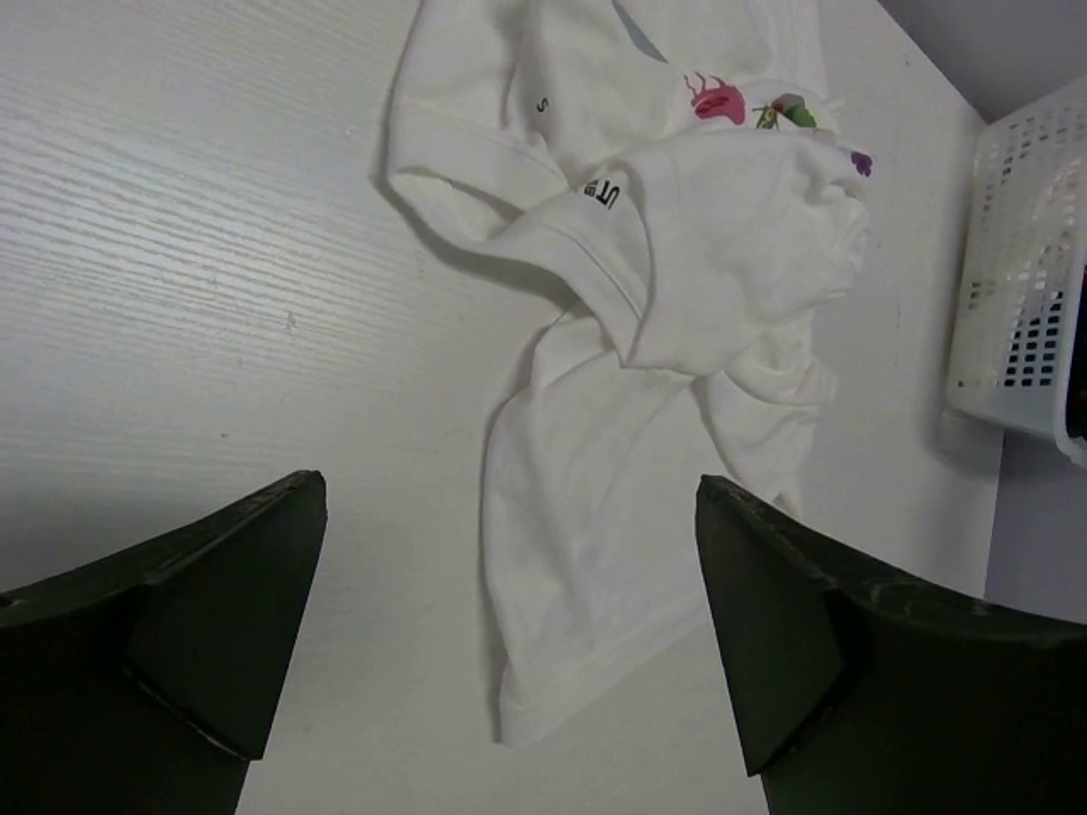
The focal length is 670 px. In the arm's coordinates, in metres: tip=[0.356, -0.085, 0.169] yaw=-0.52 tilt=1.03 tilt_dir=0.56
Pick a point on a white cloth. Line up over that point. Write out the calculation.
White cloth: at (556, 145)
Going straight down, the gripper lands at: (285, 446)
Error right in the picture ≈ 0.114 m
Error up in the picture ≈ 0.138 m
Picture right, in the arm's axes = (cos(yaw), sin(yaw)) = (cos(-0.52), sin(-0.52)) = (0.868, -0.497)
Picture up, in the arm's axes = (-sin(yaw), cos(yaw)) = (0.497, 0.868)
Move = error right × picture right + error up × picture up = 0.114 × (0.868, -0.497) + 0.138 × (0.497, 0.868) = (0.168, 0.063) m
New position = tip + move = (0.356, -0.085) + (0.168, 0.063) = (0.524, -0.022) m
Length of the move = √(0.168² + 0.063²) = 0.179 m
Lined up before moving (within 0.02 m)? 0.179 ≥ 0.02, so no
